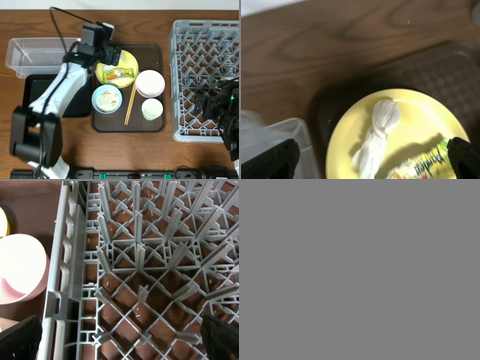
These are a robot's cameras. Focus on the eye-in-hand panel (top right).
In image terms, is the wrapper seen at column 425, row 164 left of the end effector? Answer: No.
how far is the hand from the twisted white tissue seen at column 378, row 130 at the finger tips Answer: Approx. 111 millimetres.
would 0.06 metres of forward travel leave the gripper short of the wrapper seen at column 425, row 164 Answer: Yes.
